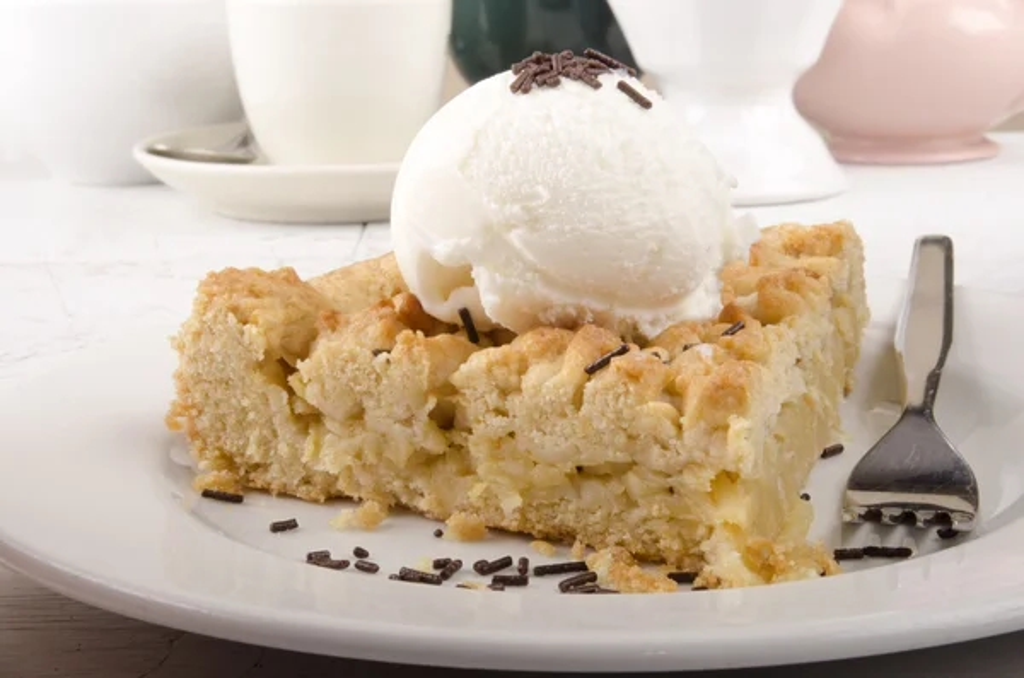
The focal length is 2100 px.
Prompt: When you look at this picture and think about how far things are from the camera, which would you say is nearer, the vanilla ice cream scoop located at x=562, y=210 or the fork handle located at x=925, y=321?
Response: The vanilla ice cream scoop.

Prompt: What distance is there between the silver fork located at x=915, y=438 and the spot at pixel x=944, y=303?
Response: 2.5 inches.

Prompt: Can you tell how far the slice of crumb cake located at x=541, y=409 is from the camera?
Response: 13.9 inches.

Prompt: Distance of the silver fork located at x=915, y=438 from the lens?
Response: 14.6 inches.

